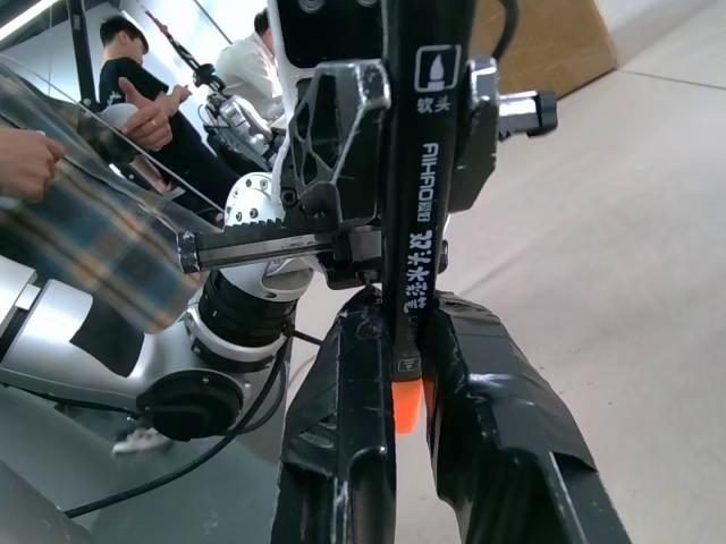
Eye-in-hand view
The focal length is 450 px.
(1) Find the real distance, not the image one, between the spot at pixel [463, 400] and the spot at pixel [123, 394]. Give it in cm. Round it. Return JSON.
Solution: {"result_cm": 27}
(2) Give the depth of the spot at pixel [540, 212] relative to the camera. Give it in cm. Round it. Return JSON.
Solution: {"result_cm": 32}
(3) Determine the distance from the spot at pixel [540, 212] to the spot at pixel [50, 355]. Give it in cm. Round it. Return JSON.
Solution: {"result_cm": 33}
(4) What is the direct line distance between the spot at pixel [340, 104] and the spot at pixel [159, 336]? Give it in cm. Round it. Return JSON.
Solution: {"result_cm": 27}
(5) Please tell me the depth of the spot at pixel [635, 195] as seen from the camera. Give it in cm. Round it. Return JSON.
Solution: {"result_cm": 27}
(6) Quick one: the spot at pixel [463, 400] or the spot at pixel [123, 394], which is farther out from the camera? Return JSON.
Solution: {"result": "spot at pixel [123, 394]"}
